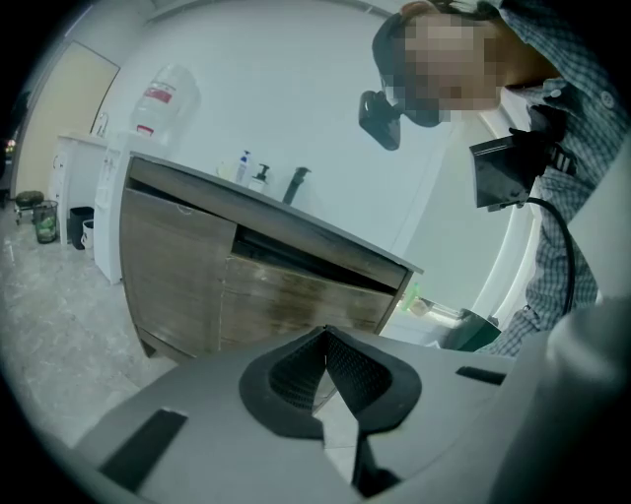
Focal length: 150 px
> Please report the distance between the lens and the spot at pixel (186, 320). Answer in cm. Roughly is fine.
Its depth is about 30 centimeters.
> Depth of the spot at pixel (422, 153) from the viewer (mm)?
The spot at pixel (422, 153) sits about 685 millimeters away.
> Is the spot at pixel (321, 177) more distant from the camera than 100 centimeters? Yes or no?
no
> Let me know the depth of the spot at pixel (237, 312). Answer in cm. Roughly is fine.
26 centimeters from the camera.
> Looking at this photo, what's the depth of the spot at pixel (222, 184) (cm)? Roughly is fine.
23 centimeters from the camera.
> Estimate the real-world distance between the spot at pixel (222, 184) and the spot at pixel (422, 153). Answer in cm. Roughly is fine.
Somewhere around 103 centimeters.
